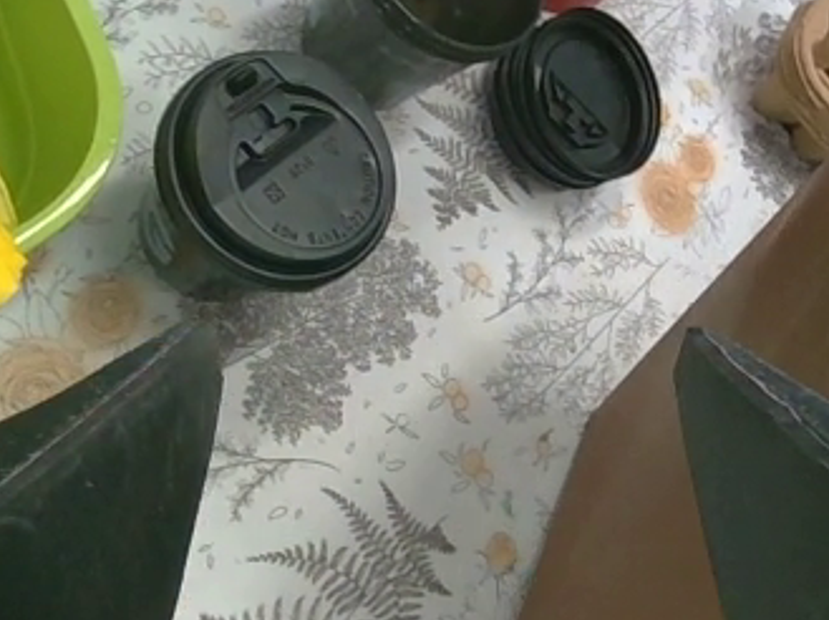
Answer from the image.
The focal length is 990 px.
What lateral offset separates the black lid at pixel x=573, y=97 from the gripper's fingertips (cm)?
6.2 cm to the right to line up with the black lid at pixel x=573, y=97.
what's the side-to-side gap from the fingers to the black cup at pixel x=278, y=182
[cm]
Best guess: 6.2 cm to the left.
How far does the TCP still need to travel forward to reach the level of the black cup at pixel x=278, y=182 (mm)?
Around 153 mm to go.
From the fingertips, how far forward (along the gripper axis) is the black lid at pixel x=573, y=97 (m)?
The black lid at pixel x=573, y=97: 0.310 m.
